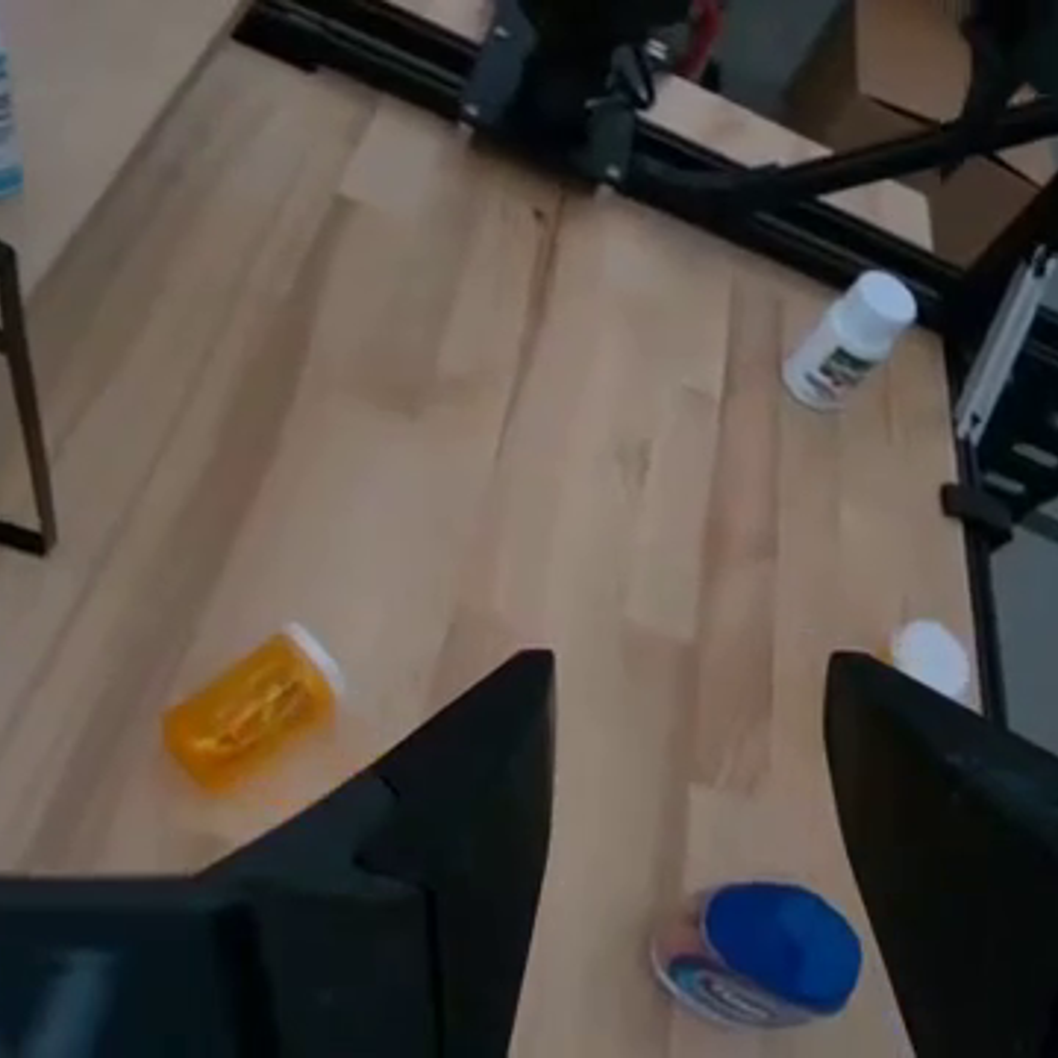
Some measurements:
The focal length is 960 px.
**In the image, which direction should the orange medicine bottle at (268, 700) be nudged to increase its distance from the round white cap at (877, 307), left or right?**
Left.

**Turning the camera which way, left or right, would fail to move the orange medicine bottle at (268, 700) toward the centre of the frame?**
Right.

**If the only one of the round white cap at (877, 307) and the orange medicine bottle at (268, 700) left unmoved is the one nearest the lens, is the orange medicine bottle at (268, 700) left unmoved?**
Yes.

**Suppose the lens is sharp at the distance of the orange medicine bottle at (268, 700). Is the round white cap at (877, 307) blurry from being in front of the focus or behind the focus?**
Behind the focus.

